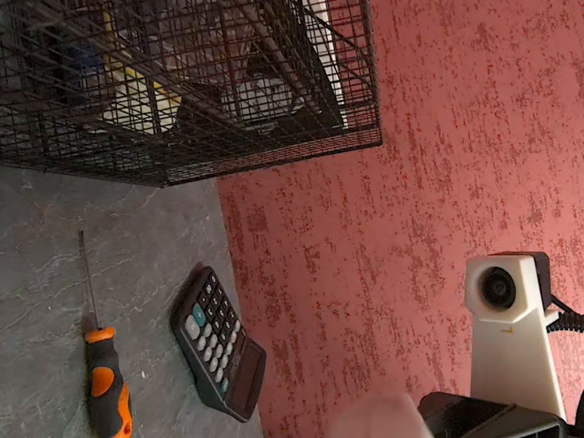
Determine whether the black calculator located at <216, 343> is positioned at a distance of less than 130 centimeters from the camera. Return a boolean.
True
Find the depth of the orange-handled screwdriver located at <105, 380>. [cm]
The distance from the camera to the orange-handled screwdriver located at <105, 380> is 38.4 centimeters.
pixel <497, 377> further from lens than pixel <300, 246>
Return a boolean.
False
